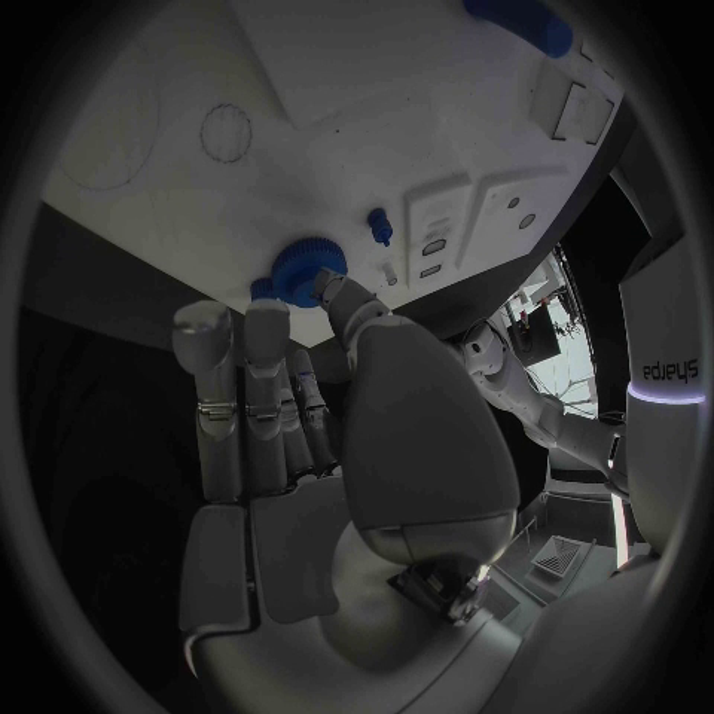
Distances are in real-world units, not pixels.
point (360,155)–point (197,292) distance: 13.9 cm
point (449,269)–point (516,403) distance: 35.4 cm
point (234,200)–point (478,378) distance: 46.5 cm
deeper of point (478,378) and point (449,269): point (478,378)
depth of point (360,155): 8.6 cm
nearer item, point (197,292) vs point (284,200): point (284,200)
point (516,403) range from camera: 36.9 cm
